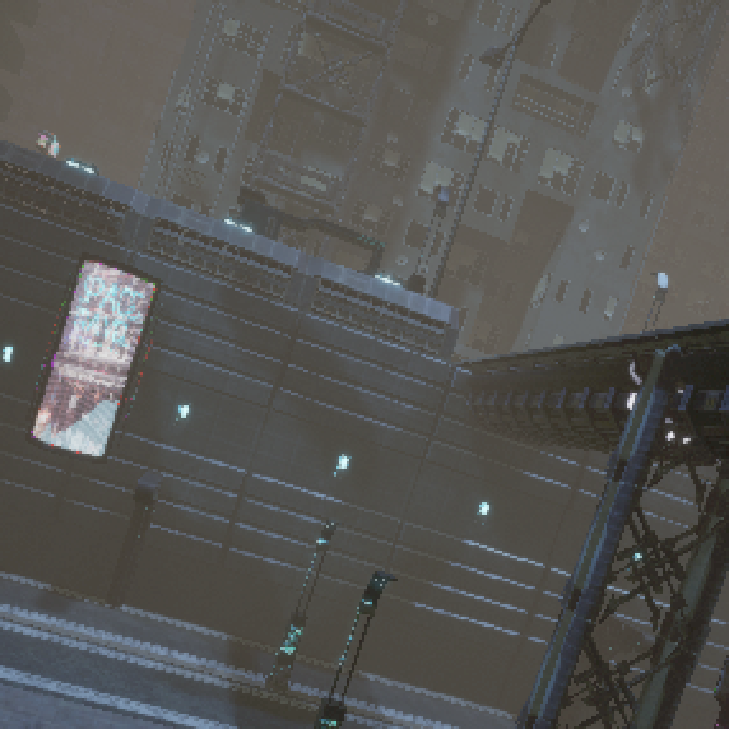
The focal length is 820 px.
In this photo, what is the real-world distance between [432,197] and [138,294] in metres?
21.4

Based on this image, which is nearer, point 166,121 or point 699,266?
point 166,121

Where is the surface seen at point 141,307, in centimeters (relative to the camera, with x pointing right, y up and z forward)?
(-773, 177, 2854)

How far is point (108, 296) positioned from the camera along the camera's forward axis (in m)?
28.4

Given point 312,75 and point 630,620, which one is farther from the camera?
point 312,75

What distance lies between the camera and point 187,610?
28442mm

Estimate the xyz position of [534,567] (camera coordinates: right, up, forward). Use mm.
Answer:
(6471, -7909, 30657)

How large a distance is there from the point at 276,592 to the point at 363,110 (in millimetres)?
24650

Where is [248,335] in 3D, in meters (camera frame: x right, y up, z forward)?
(-4.13, 0.83, 29.13)

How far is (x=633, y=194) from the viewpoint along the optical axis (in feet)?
156

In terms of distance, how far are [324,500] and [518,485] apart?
7.40 meters

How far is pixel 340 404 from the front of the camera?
29.6 meters

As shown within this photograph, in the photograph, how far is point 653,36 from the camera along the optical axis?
45.5 m

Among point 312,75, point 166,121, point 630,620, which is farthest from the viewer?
point 166,121

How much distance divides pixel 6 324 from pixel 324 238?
17.7 m

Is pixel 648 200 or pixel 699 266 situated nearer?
pixel 648 200

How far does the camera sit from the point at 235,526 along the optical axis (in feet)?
94.2

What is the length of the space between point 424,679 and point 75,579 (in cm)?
1353

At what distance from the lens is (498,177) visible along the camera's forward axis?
151ft

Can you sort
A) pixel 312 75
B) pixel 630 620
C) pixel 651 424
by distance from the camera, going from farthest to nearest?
pixel 312 75
pixel 630 620
pixel 651 424

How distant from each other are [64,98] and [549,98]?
44.9 m

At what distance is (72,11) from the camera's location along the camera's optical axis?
7152 centimetres

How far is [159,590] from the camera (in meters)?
28.3
